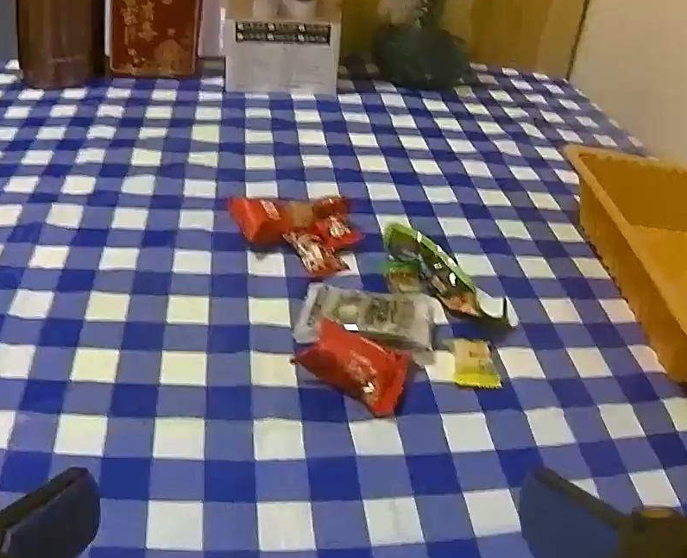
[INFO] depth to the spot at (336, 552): 28.7 cm.
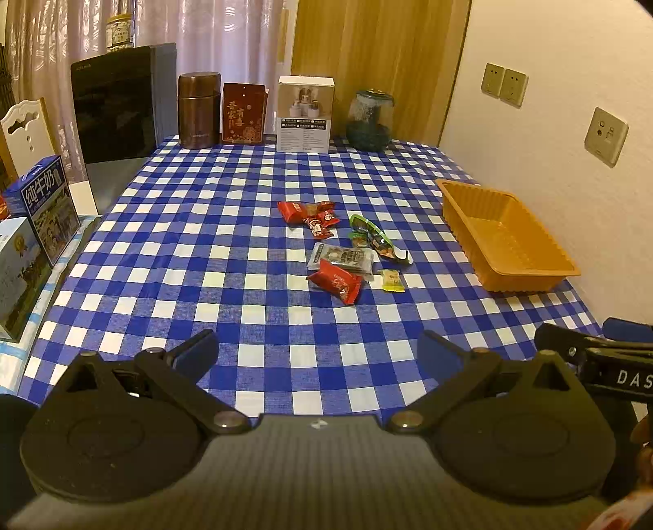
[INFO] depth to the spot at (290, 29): 64.4 cm.
